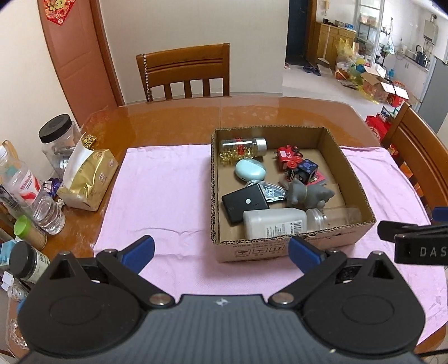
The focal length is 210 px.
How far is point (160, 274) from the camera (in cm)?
29.4
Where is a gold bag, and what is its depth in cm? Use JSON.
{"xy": [88, 179], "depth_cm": 35.1}
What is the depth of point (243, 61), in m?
1.780
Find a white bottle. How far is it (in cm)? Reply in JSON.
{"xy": [276, 224], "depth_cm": 26.4}
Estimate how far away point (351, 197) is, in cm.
31.9
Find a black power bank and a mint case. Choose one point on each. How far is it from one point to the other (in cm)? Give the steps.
Black power bank: at (245, 203), depth ≈ 33.0 cm
Mint case: at (250, 170), depth ≈ 37.4 cm
Offset across the image ≈ 5.7 cm
Depth offset = 37.4 - 33.0 = 4.4 cm
Distance = √(offset across the image² + depth offset²) = √(5.7² + 4.4²) = 7.2 cm
